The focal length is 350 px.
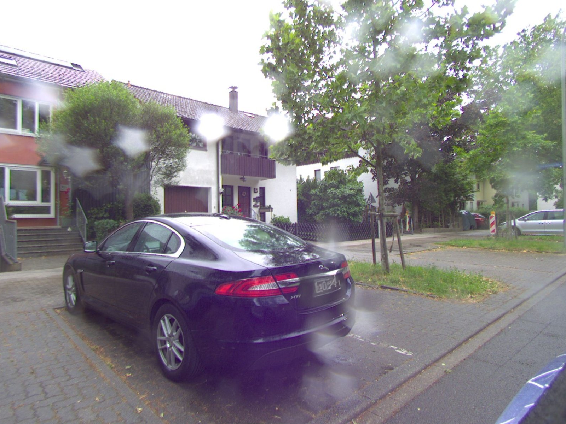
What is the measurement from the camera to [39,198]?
13758 mm

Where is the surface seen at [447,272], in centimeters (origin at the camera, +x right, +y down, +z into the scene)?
(351, 125, 785)

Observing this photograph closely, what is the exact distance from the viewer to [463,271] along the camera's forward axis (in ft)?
26.9

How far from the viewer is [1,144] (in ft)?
42.6

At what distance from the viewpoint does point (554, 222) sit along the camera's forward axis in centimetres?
2098

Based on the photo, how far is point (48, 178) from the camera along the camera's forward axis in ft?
46.5

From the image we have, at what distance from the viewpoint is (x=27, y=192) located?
44.4 ft

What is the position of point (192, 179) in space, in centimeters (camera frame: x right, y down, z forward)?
(-424, -146, 1621)

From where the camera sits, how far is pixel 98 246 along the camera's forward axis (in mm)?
4452

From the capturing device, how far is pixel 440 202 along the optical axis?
24898 mm

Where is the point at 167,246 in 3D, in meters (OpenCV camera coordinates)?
(-1.16, 0.33, 3.44)

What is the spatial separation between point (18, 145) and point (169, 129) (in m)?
7.07

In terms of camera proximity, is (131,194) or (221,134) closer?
(131,194)

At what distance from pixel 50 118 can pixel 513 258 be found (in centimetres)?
1490

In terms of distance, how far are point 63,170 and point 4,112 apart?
641cm

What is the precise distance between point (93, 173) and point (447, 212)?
1012 inches

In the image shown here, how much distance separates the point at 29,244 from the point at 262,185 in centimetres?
1250

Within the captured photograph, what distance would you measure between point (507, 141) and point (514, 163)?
3.68 feet

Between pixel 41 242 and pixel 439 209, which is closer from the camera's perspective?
pixel 41 242

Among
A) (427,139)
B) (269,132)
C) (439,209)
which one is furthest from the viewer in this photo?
(439,209)

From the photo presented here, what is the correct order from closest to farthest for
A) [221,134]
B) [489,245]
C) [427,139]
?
[489,245] < [221,134] < [427,139]

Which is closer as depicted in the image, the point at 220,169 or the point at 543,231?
the point at 220,169

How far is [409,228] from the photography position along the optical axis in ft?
80.3
